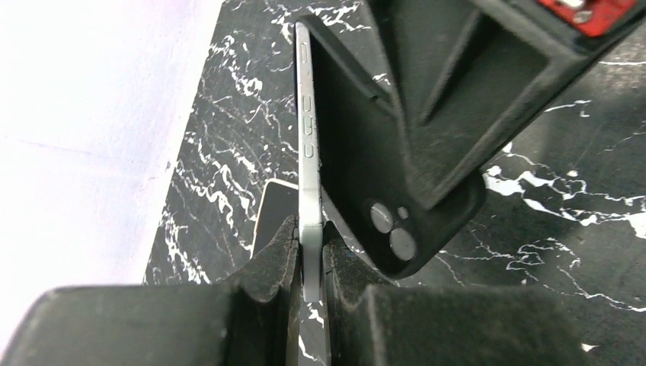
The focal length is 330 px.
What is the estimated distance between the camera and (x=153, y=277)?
2.090 ft

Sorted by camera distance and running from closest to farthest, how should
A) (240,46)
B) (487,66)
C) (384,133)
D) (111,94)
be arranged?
(487,66)
(384,133)
(240,46)
(111,94)

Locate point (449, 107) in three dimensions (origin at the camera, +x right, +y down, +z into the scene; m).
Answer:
(0.043, -0.026, 0.106)

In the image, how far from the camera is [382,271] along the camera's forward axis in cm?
16.5

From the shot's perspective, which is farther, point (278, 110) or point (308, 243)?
point (278, 110)

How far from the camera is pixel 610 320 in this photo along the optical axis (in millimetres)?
176

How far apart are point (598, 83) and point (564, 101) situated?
1.8 cm

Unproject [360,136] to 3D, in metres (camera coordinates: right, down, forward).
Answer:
(0.021, -0.024, 0.160)

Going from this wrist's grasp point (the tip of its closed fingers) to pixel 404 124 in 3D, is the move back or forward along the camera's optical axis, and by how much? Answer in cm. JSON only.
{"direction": "back", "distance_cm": 2.6}

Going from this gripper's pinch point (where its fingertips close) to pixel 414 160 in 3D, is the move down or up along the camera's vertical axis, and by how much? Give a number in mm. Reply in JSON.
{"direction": "up", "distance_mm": 28}

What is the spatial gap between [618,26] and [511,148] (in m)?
0.172

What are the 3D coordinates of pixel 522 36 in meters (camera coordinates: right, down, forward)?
(0.045, -0.033, 0.071)

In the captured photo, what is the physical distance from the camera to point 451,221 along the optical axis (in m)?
0.130

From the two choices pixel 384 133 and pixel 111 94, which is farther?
pixel 111 94

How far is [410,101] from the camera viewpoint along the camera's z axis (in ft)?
0.386

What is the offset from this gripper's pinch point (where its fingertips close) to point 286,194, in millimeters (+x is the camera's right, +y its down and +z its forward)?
(-31, -8, 211)

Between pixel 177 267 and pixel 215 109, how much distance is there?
10.92 inches

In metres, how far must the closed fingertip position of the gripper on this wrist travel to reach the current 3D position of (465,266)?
0.140

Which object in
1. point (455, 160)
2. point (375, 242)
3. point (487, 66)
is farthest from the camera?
point (375, 242)

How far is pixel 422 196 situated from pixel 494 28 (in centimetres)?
6.6

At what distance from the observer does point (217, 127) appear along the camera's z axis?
0.511 metres

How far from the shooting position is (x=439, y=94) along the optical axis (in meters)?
0.104

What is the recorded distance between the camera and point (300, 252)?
0.354 ft

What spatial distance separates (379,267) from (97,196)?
0.593 metres

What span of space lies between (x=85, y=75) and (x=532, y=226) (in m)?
0.606

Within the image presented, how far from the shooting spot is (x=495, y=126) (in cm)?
9.2

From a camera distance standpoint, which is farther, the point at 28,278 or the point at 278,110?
the point at 28,278
